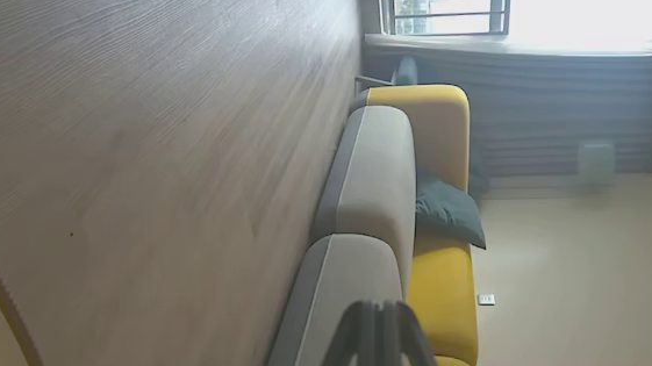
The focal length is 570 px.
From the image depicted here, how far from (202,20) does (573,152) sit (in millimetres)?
2915

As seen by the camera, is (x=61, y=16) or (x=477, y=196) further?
(x=477, y=196)

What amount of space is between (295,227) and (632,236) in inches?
85.78

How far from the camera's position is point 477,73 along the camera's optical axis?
344.0cm

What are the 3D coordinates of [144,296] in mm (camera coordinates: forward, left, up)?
(975, 304, -193)

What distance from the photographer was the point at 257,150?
156.3cm

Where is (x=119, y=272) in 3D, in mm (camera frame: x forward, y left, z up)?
(906, 319, -140)

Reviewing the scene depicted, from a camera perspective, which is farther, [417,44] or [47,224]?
[417,44]

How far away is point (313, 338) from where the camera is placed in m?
1.450

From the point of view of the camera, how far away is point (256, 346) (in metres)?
1.450

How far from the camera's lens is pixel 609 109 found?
340.6 cm

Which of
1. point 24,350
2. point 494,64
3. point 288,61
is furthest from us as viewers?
point 494,64

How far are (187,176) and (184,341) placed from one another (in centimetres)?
32.1

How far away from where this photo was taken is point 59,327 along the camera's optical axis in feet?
2.509

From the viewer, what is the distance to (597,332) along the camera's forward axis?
242.4 centimetres

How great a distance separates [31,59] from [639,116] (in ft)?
11.569

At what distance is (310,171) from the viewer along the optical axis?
2106 mm

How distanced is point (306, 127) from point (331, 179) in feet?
0.892

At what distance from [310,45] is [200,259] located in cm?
124.5

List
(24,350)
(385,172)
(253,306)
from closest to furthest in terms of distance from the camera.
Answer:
(24,350)
(253,306)
(385,172)

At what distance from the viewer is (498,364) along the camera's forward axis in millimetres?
2350

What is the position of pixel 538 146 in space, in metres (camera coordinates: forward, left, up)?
(3.549, -1.353, 0.236)

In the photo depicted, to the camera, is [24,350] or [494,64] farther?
[494,64]
